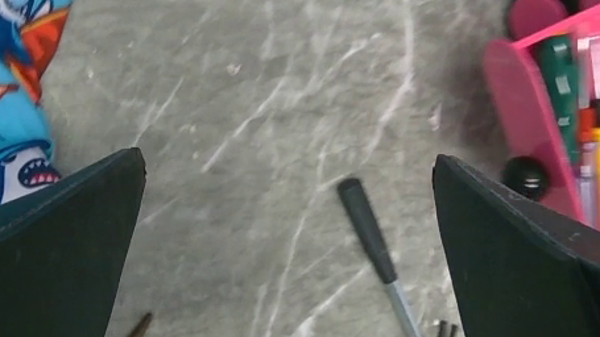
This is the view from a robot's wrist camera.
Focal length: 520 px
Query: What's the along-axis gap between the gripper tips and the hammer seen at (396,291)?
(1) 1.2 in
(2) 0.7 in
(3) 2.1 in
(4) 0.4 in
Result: (3) 2.1 in
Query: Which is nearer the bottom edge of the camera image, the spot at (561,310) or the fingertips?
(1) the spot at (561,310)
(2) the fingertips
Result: (1) the spot at (561,310)
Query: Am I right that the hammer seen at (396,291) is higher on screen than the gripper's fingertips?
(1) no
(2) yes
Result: (1) no
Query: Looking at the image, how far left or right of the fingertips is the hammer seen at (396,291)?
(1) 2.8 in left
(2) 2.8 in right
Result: (2) 2.8 in right
